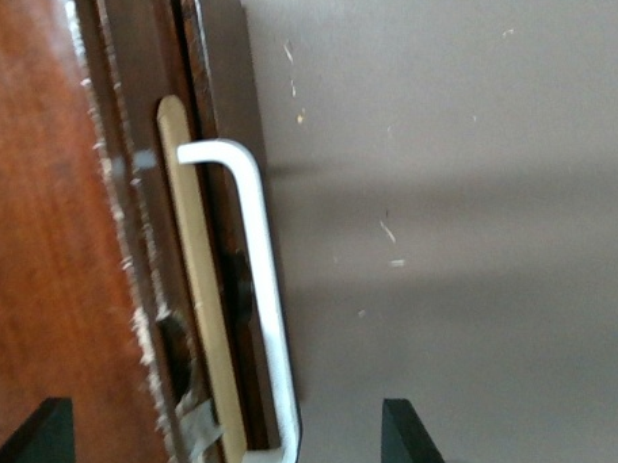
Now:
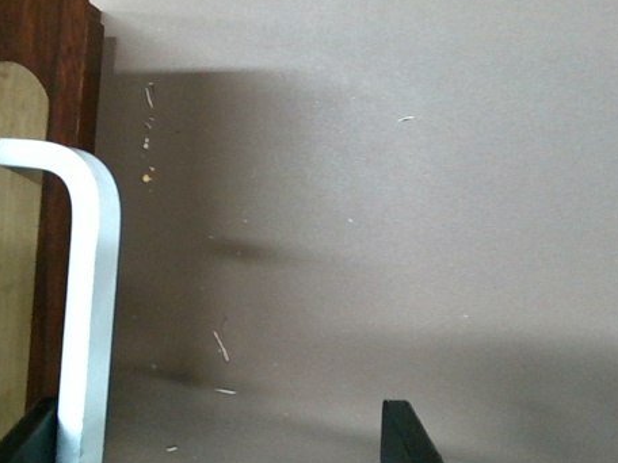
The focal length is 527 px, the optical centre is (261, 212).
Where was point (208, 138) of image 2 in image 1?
[348, 77]
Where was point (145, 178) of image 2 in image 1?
[299, 118]
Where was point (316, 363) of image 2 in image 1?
[463, 225]
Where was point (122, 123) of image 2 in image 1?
[270, 79]
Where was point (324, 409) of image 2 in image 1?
[474, 255]
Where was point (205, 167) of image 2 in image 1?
[350, 100]
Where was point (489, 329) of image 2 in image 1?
[587, 172]
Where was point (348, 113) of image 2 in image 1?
[462, 36]
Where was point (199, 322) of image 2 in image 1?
[367, 218]
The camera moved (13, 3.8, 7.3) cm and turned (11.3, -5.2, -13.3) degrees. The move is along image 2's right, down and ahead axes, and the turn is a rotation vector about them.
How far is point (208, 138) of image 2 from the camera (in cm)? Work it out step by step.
In image 1: (348, 77)
Lens distortion: small
Without the rotation = (348, 77) rotated by (-11.3, 5.2, 13.3) degrees = (412, 210)
Shift in x = 412 - 208 = 204 px
Pixels from centre = 412 - 261 = 151 px
Depth = (focal length * move right - pixels from centre * move ahead) / shift = (527 * 13 - 151 * 7.3) / 204 = (6851 - 1102.3) / 204 = 5748.7 / 204 = 28.2 cm
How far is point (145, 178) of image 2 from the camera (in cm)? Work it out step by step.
In image 1: (299, 118)
Lens distortion: small
Without the rotation = (299, 118) rotated by (-11.3, 5.2, 13.3) degrees = (355, 238)
Shift in x = 355 - 145 = 210 px
Pixels from centre = 355 - 261 = 94 px
Depth = (focal length * move right - pixels from centre * move ahead) / shift = (527 * 13 - 94 * 7.3) / 210 = (6851 - 686.2) / 210 = 6164.8 / 210 = 29.4 cm
